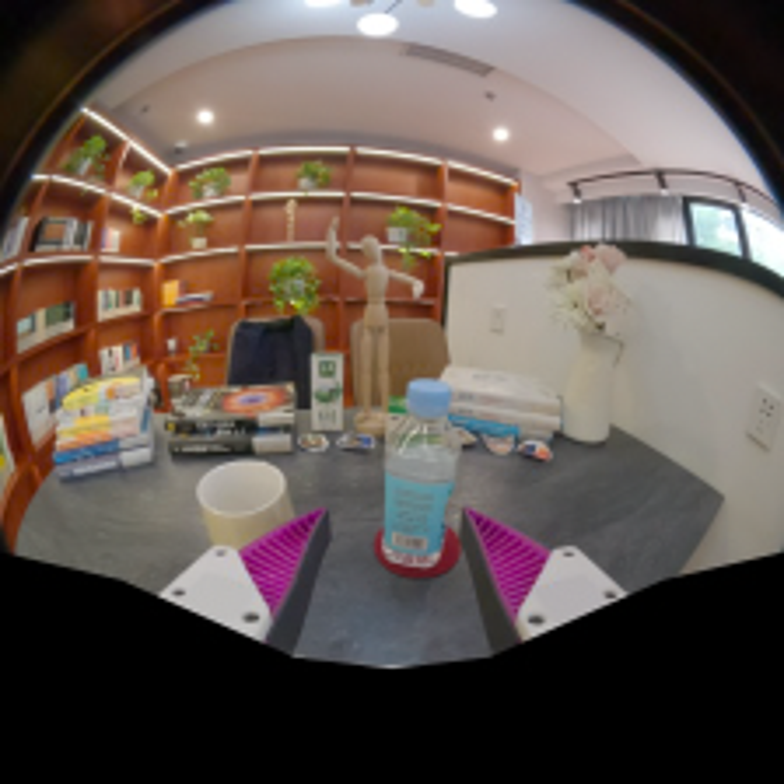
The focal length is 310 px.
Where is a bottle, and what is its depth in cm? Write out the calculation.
Pixel: (421, 449)
Endpoints: (385, 471), (452, 473)
Size in pixels = sqrt((452 - 385)^2 + (473 - 471)^2) = 67 px
True size ≈ 4.5 cm
Depth = focal length * true size / size in pixels = 310 * 4.5 / 67 = 20.8 cm
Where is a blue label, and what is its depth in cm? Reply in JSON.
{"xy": [411, 509], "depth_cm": 20.2}
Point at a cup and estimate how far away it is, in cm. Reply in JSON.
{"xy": [239, 502], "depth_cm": 25.2}
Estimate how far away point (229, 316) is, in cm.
221.4
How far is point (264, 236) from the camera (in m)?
2.062
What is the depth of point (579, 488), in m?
0.361
